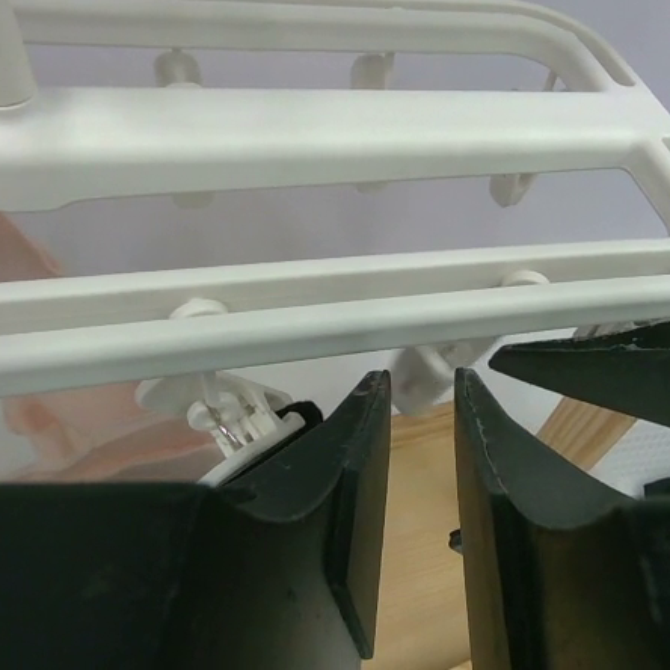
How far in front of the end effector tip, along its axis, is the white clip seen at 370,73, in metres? About 0.102 metres
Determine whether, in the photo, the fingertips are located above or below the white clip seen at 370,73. Below
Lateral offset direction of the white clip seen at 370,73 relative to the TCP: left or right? Left
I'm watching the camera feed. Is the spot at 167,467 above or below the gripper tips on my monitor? Below
